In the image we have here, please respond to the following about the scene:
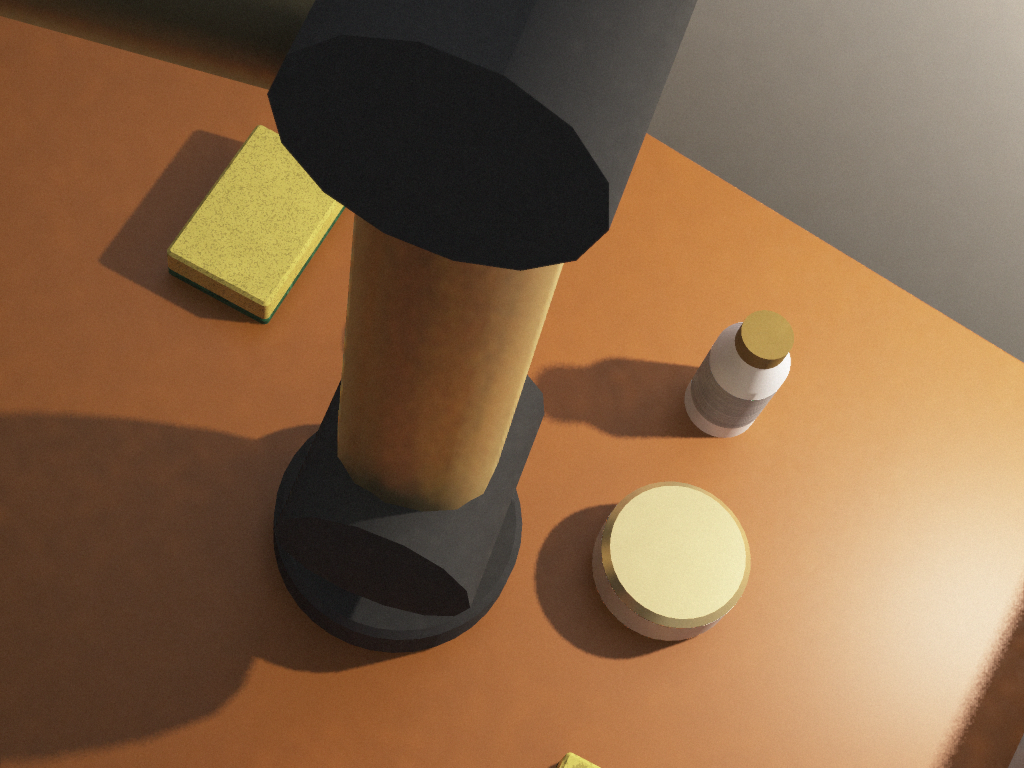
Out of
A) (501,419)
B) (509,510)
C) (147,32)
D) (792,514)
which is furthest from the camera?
(792,514)

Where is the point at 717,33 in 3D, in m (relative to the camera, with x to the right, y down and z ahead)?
(0.162, -0.277, 1.284)

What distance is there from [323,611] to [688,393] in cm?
25.9

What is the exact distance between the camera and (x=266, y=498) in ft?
2.988

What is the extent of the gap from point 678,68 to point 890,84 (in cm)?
19.3

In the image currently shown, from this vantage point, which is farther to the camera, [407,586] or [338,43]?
[407,586]

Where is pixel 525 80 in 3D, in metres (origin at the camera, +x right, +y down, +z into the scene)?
(0.003, -0.078, 0.415)

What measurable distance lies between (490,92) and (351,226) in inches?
22.67

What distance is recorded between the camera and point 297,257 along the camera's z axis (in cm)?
94.5

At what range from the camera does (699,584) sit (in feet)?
2.926

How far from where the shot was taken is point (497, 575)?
34.51 inches

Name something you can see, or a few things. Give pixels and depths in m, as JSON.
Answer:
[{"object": "sponge", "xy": [254, 229], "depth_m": 0.947}, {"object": "can", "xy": [671, 561], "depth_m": 0.895}]

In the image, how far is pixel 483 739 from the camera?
875mm

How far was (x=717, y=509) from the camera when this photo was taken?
0.912 m

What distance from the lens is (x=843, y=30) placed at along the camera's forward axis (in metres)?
1.206

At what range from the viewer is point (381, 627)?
33.67 inches

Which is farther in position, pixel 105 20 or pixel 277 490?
pixel 277 490

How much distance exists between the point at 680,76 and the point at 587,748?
66.0cm
